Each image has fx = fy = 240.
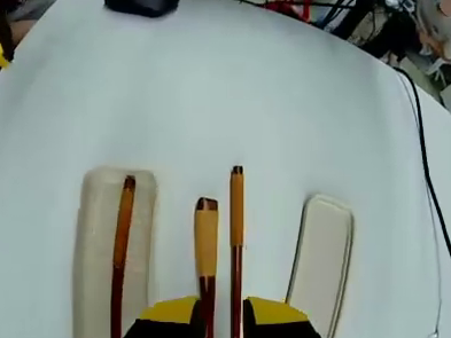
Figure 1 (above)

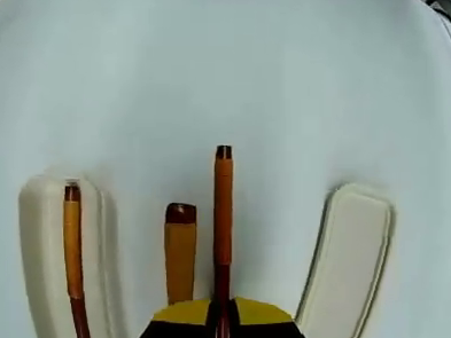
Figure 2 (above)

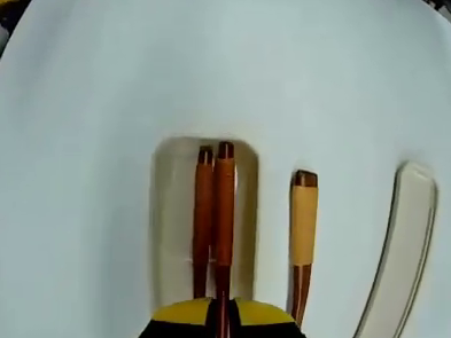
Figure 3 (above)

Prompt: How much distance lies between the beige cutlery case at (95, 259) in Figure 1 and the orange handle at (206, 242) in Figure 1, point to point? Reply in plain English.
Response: Approximately 8.0 centimetres.

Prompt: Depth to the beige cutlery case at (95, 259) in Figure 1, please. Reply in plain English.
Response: About 14.0 centimetres.

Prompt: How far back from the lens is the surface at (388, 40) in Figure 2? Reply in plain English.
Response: It's 16.2 centimetres away.

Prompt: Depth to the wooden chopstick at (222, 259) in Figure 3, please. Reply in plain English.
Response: It's 12.1 centimetres away.

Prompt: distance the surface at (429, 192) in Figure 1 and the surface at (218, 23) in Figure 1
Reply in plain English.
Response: About 36.7 centimetres.

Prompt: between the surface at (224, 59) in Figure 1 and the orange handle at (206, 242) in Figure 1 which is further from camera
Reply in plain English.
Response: Farther: the surface at (224, 59) in Figure 1

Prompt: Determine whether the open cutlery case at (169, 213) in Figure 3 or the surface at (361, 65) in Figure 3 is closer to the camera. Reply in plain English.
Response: The open cutlery case at (169, 213) in Figure 3 is nearer the lens.

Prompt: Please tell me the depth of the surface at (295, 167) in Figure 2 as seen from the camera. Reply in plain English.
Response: I'd say 13.3 centimetres.

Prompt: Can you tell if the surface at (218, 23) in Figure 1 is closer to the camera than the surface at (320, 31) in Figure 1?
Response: yes

